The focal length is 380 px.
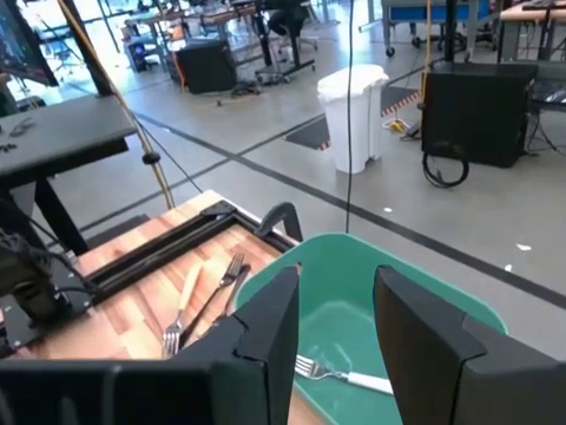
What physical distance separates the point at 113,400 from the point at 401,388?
0.222ft

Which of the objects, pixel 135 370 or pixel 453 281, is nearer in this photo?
pixel 135 370

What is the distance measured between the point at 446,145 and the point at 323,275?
6.423 feet

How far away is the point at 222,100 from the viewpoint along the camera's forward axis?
14.819ft

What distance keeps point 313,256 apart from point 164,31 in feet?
18.343

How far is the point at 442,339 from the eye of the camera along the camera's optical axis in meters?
0.065

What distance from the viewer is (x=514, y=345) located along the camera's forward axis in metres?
0.061

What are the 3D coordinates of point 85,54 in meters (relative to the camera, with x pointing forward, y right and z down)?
(1.236, -0.620, -0.496)

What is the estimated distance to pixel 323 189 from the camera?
2491mm

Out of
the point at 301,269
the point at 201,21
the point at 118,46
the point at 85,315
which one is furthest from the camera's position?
the point at 118,46

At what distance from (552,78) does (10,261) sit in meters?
2.577

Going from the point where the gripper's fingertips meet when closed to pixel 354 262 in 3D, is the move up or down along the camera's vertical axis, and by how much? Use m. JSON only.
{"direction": "down", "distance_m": 0.050}

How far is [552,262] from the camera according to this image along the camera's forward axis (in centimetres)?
162.2

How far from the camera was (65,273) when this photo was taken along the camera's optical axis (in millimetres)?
728

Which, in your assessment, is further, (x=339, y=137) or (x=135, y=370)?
(x=339, y=137)

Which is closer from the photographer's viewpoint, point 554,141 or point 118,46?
point 554,141

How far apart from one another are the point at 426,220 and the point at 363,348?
1680mm

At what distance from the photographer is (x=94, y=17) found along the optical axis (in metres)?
5.270

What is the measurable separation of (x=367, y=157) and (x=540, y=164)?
3.497ft

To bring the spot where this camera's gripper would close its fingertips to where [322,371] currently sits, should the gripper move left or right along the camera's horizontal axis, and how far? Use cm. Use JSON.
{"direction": "right", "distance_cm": 3.5}

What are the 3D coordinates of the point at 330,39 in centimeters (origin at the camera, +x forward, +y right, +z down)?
(551.0, 70.1, -250.1)

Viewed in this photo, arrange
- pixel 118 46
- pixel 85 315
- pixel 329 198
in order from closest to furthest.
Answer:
pixel 85 315 → pixel 329 198 → pixel 118 46

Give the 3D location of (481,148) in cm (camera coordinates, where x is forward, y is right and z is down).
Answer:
(230.3, 123.6, -39.8)

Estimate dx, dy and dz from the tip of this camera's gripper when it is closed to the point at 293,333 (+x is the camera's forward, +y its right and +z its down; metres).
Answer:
(-0.021, -0.014, 0.008)

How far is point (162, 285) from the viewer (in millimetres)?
694

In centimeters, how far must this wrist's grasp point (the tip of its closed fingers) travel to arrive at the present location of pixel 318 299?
46.7

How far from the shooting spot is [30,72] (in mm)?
955
